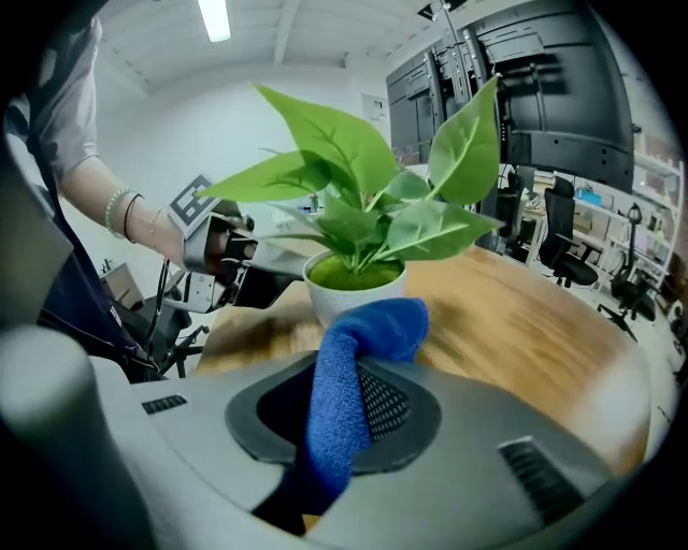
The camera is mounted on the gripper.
| the blue cloth near (372,333) camera depth | 10cm |
| point (486,303) depth value | 19cm |
| proximity winner point (335,410) vs point (441,352) | point (335,410) |
| sensor-to-point (275,255) distance | 16cm |
| point (303,372) depth from viewpoint | 8cm |
| point (441,343) depth estimate | 15cm |
